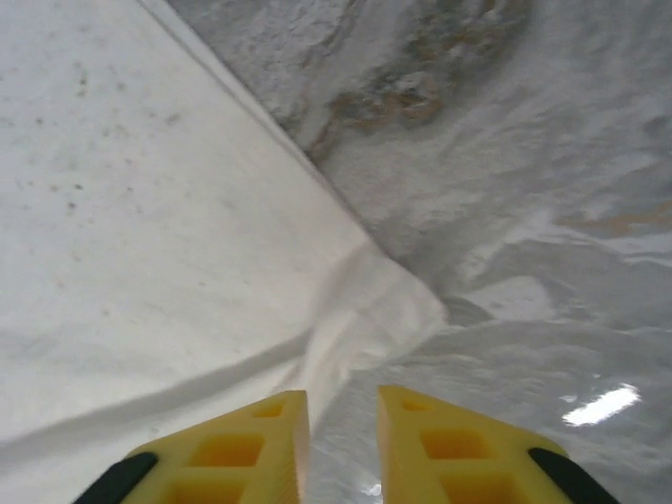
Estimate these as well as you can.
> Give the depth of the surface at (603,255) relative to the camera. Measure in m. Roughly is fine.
0.17 m
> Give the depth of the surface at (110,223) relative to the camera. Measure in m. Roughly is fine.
0.22 m
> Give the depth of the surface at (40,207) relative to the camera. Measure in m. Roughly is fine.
0.23 m
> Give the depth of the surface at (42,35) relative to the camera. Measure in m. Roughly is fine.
0.22 m
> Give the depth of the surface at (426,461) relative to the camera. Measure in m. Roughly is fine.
0.06 m
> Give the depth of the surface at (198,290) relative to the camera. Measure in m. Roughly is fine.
0.21 m
